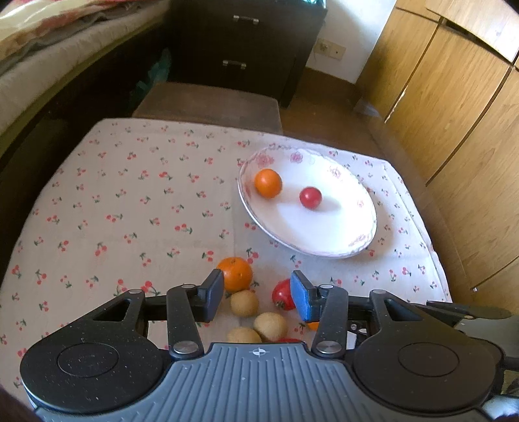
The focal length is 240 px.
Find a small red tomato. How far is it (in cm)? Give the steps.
Location: (310, 197)
Endpoints: (301, 190), (319, 204)
Size in the image = sqrt((319 - 301)^2 + (204 - 190)^2) = 23 px
Real size: about 2.9 cm
Distance from the camera = focal length * real size / size in the image = 240 * 2.9 / 23 = 30.3 cm
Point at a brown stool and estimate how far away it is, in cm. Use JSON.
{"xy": [207, 104], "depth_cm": 42.6}
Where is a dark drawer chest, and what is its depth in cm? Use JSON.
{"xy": [243, 49], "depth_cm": 76.5}
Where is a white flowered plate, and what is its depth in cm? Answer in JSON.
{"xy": [327, 240], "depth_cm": 28.7}
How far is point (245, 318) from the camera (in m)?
0.21
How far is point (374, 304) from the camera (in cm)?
8.4
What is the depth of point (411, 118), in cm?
81.4
